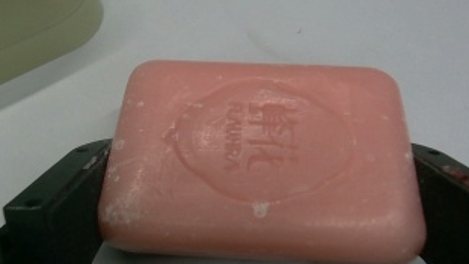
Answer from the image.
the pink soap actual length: 7.0 cm.
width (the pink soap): 4.7 cm.
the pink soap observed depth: 7.3 cm.
